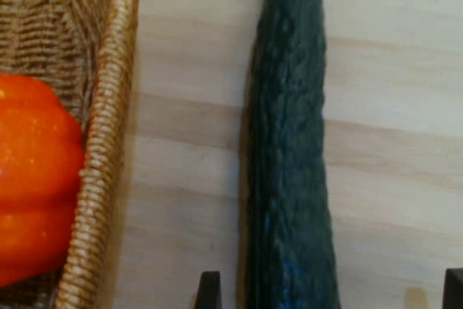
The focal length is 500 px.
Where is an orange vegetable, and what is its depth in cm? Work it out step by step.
Position in the image: (27, 152)
Edge pixels: (27, 77), (27, 277)
Span in pixels = 277 − 77 = 200 px
True span ≈ 7.5 cm
Depth = focal length × true span / span in pixels = 500 × 7.5 / 200 = 18.8 cm
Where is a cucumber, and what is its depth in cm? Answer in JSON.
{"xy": [292, 297], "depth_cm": 18.4}
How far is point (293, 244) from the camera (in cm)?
19.1
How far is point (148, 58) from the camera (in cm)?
26.8
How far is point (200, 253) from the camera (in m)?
0.232
